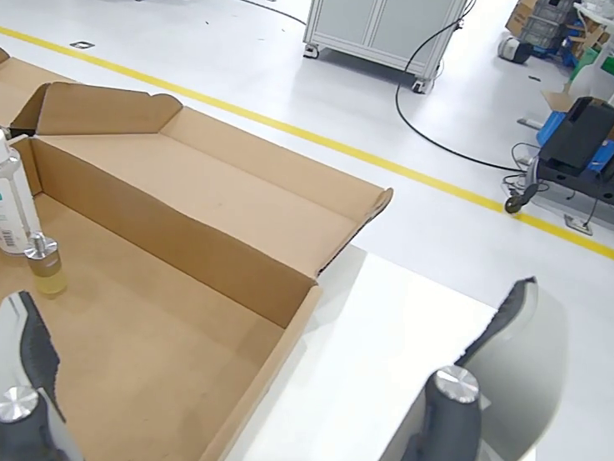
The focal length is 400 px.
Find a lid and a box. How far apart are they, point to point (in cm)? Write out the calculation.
Lid: at (288, 204), depth ≈ 46.4 cm
Box: at (196, 235), depth ≈ 35.1 cm
Offset across the image ≈ 10.0 cm
Depth offset = 46.4 - 35.1 = 11.3 cm
Distance = sqrt(offset across the image^2 + depth offset^2) = sqrt(10.0^2 + 11.3^2) = 15.1 cm
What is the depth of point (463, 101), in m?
2.619
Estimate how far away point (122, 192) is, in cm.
36.8
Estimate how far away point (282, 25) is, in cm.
333.8
